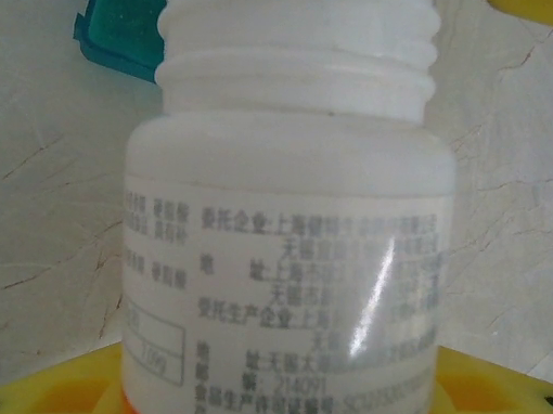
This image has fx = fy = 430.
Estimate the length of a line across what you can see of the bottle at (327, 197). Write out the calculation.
True size ≈ 4.4 cm
Endpoints: (126, 194), (451, 200)
Size in pixels = √((451 - 126)² + (200 - 194)²) = 325 px
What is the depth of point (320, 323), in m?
0.048
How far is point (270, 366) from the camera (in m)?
0.048
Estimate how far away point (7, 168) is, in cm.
10.1
